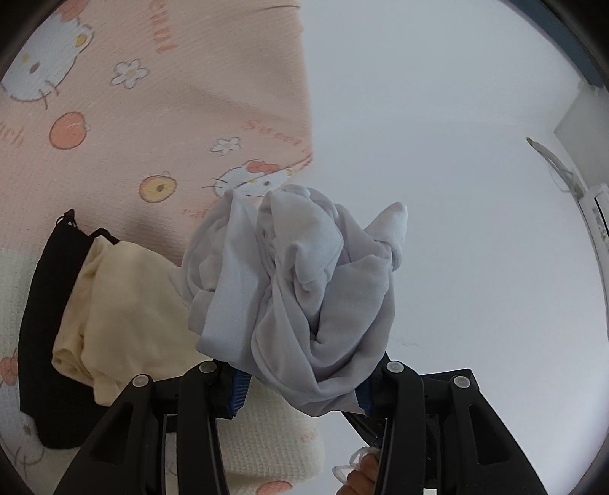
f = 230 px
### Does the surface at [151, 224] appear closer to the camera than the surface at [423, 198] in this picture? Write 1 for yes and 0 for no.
1

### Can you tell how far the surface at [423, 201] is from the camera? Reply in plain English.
About 482 millimetres from the camera.

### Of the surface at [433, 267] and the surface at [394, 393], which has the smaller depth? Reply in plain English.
The nearer one is the surface at [394, 393].

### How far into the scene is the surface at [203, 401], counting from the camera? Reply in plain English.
Looks like 64 millimetres.

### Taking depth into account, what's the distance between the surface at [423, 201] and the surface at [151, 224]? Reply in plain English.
It comes to 555 millimetres.

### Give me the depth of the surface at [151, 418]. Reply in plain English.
Roughly 54 millimetres.

